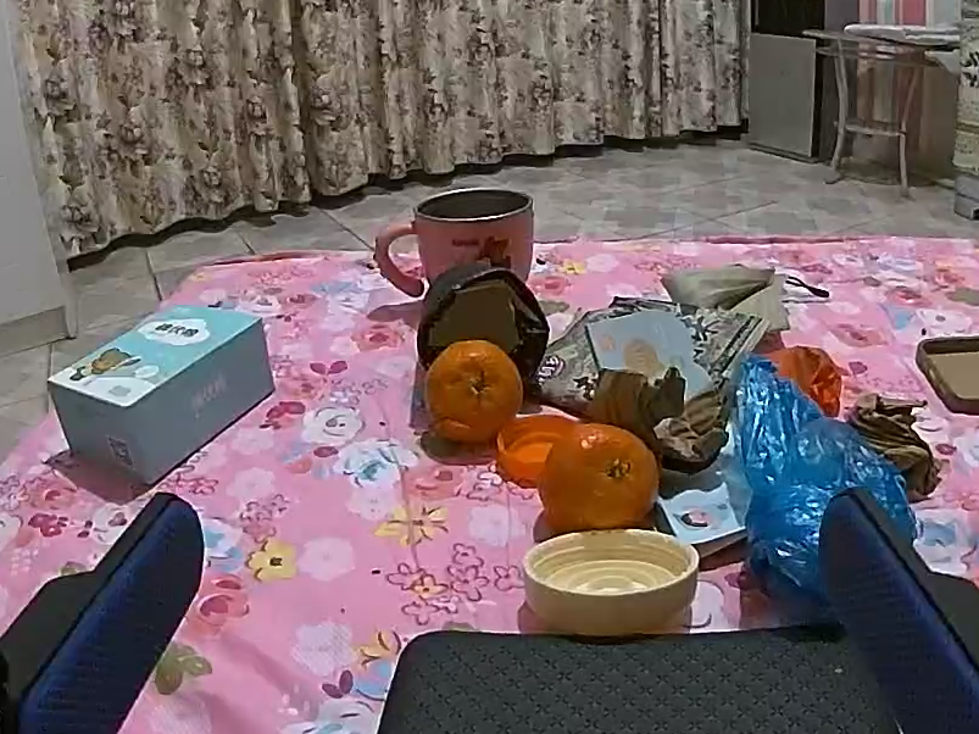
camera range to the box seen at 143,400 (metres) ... 0.324
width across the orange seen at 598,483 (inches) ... 1.8
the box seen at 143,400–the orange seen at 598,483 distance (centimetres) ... 21.1
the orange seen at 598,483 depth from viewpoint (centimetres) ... 27.8
